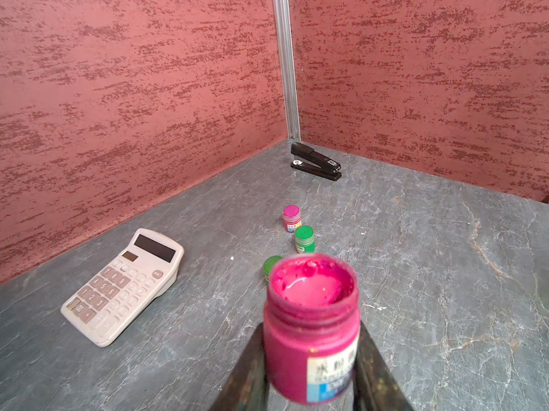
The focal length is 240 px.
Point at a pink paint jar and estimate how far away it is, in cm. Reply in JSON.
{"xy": [311, 317], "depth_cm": 6.4}
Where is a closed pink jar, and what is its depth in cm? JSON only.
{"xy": [292, 216], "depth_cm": 43.2}
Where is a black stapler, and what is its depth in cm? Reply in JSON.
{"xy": [315, 165], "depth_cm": 62.2}
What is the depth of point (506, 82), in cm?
48.0
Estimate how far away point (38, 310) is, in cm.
35.1
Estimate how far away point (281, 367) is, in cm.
7.0
